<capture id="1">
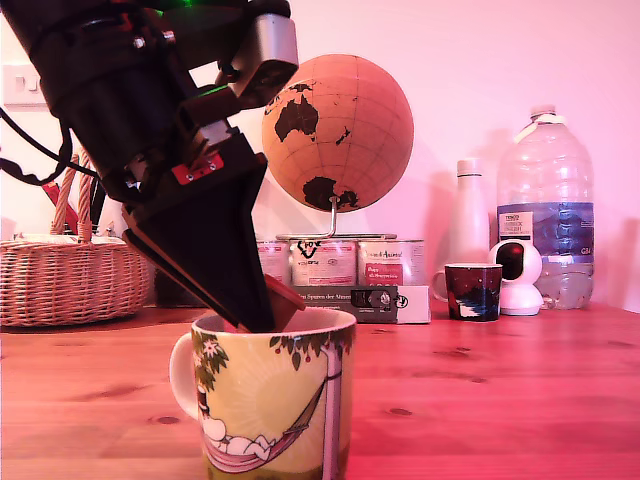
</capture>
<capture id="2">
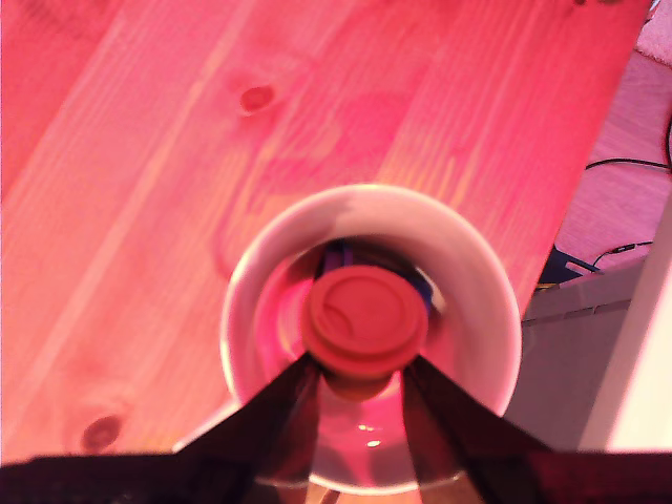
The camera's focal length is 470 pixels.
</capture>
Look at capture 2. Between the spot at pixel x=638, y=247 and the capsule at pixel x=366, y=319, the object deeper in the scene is the spot at pixel x=638, y=247.
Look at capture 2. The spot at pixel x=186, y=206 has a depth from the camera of 0.210 meters.
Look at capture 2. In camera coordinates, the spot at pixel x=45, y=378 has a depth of 0.197 meters.
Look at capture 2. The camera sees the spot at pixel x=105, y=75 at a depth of 0.215 meters.
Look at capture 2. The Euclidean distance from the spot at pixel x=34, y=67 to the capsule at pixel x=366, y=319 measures 0.202 meters.
